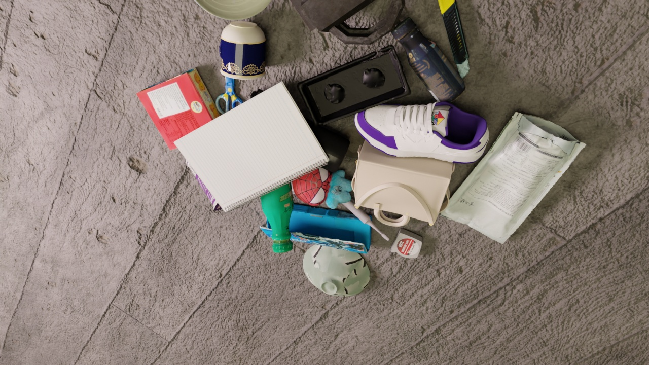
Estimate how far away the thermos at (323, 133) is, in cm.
92.7
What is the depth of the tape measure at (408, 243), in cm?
103.4
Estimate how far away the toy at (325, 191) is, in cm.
96.9
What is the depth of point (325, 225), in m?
1.004
